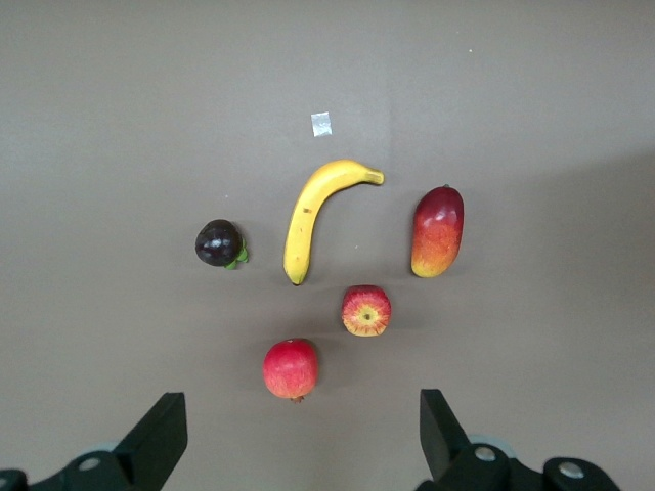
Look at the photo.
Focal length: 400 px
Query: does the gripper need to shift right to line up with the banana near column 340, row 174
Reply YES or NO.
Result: YES
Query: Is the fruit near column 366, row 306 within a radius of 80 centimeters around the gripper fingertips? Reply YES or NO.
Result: YES
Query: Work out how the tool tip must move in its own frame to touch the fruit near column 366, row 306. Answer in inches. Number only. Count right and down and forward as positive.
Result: 2.2, 1.6, 13.5
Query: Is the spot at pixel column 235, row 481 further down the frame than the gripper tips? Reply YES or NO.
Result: YES
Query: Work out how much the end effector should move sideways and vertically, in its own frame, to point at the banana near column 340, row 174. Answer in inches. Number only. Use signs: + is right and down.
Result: 0.9, -5.0
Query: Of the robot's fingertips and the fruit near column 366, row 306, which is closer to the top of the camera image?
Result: the fruit near column 366, row 306
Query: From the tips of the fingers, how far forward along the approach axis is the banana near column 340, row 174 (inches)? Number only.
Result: 14.0
